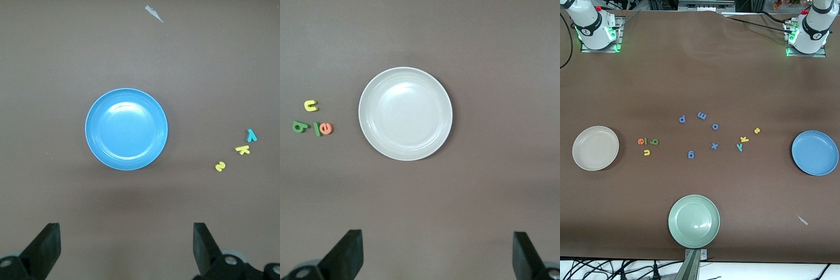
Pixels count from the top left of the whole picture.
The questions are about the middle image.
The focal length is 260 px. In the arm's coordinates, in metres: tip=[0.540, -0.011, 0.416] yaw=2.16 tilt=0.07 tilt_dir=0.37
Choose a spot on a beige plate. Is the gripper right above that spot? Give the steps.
Beige plate: pixel (405, 113)
Going straight down, the gripper lands at: (452, 136)
Offset right in the picture ≈ -0.102 m
Offset up in the picture ≈ 0.055 m
Picture right, in the arm's axes = (cos(yaw), sin(yaw)) = (cos(2.16), sin(2.16)) = (-0.556, 0.831)
Picture up, in the arm's axes = (-sin(yaw), cos(yaw)) = (-0.831, -0.556)
Move = offset right × picture right + offset up × picture up = -0.102 × (-0.556, 0.831) + 0.055 × (-0.831, -0.556) = (0.011, -0.115) m
Goal = tip + move = (0.540, -0.011) + (0.011, -0.115) = (0.551, -0.126) m
Length of the move = √(0.011² + (-0.115)²) = 0.116 m
Lined up (within 0.02 m)? 0.116 ≥ 0.02, so no
